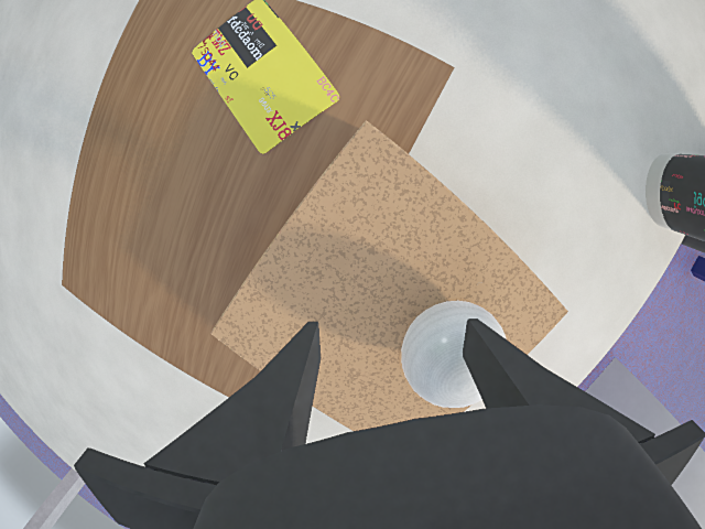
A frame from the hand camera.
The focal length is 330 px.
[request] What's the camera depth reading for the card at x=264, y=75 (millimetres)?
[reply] 158 millimetres.
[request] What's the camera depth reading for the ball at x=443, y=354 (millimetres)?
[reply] 105 millimetres.
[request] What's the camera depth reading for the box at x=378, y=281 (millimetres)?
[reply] 139 millimetres.
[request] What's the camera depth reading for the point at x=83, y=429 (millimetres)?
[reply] 271 millimetres.
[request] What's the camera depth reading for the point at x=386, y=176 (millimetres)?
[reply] 126 millimetres.
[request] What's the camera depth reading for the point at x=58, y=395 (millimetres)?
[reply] 259 millimetres.
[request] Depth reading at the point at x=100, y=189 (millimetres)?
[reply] 183 millimetres.
